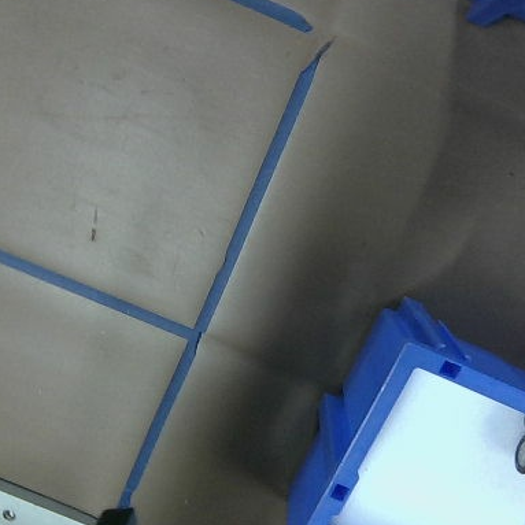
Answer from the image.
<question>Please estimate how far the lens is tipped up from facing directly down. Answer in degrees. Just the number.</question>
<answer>11</answer>
